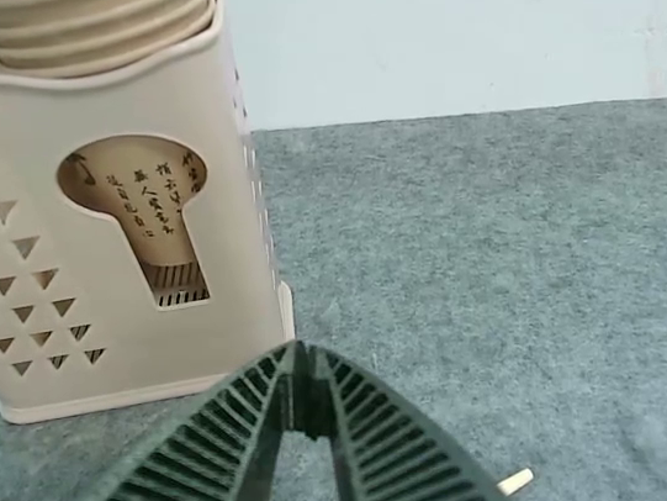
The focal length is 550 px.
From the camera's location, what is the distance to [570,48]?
0.417 meters

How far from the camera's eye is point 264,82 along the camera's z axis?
0.443 metres

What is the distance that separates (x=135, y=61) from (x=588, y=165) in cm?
31.3

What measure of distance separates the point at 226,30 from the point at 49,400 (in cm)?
18.3

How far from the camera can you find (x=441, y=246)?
12.82 inches

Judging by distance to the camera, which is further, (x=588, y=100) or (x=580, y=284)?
(x=588, y=100)

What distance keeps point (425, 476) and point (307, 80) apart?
39.5cm

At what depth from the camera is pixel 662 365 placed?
246mm

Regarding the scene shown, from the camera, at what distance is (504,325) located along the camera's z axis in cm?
27.4

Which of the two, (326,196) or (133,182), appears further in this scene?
(326,196)

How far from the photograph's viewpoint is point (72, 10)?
0.494 ft

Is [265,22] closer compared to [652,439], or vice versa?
[652,439]

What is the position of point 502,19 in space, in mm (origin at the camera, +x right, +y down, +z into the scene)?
(123, -169, 406)

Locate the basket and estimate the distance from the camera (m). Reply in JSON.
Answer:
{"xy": [118, 264], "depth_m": 0.210}

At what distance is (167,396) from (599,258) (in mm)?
236

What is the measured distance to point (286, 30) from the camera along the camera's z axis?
16.42 inches

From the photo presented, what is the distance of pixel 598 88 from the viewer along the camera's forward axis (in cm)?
43.6

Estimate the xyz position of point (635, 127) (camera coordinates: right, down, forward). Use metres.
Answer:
(0.222, -0.090, 0.407)
